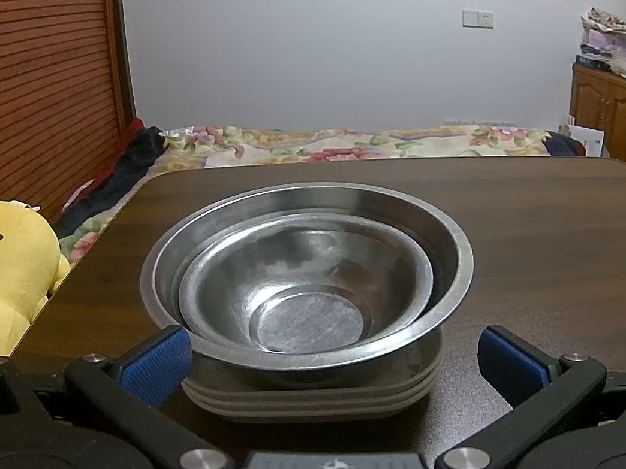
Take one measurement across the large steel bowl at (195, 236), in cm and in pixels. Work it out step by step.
True size ≈ 16.2 cm
Edges: (142, 301), (472, 254)
Apparent size = sqrt((472 - 142)^2 + (301 - 254)^2) = 333 px
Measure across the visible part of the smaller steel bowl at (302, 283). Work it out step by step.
True size ≈ 13.4 cm
Edges: (178, 294), (431, 270)
Apparent size = sqrt((431 - 178)^2 + (294 - 270)^2) = 254 px
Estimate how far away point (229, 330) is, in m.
0.23
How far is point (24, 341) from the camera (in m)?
0.26
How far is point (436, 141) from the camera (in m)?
1.46
